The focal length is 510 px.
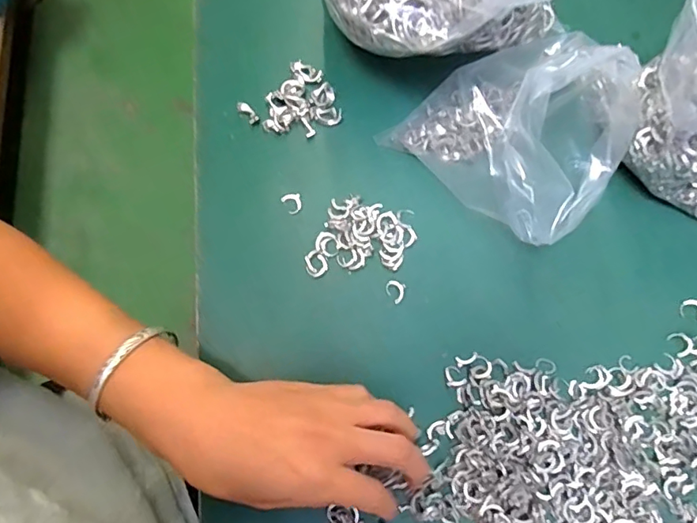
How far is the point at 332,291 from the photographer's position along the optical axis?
0.333 meters

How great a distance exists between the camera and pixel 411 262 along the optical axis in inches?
13.19

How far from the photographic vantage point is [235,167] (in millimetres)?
353

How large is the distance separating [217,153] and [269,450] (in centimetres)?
20.5

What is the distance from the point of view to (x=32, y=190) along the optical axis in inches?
45.21

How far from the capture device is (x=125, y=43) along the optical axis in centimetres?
114.6

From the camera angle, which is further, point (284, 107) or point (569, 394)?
point (284, 107)

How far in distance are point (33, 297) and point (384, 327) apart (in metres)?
0.203

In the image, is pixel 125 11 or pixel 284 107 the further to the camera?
pixel 125 11

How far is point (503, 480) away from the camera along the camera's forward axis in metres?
0.298

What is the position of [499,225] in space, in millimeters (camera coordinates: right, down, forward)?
(99, -24, 337)

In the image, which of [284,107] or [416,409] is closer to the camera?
[416,409]

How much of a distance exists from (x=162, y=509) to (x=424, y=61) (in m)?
0.384

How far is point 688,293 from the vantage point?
330 mm

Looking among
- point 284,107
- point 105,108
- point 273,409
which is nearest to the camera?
point 273,409

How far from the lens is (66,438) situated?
341 millimetres

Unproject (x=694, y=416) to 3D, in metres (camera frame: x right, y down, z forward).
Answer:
(0.210, 0.094, 0.309)

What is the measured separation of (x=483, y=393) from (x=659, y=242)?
0.515ft

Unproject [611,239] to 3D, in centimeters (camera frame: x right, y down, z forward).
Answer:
(17.5, -1.4, 33.9)

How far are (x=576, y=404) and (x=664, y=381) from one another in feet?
0.187

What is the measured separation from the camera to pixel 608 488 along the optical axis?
0.300 metres

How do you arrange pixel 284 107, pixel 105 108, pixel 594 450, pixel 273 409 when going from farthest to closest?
pixel 105 108, pixel 284 107, pixel 594 450, pixel 273 409

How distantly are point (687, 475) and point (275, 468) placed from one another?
244 millimetres
